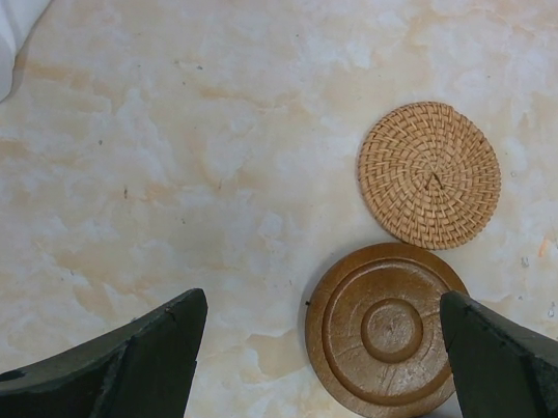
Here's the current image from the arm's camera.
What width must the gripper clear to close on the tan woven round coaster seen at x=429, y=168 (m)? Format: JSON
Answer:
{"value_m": 0.099}
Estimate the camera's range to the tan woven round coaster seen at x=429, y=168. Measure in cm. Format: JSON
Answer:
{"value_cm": 26.8}
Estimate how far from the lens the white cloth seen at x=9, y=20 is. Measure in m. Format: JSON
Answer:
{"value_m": 0.227}
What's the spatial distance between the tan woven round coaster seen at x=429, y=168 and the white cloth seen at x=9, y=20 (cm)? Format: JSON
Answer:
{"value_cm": 26.2}
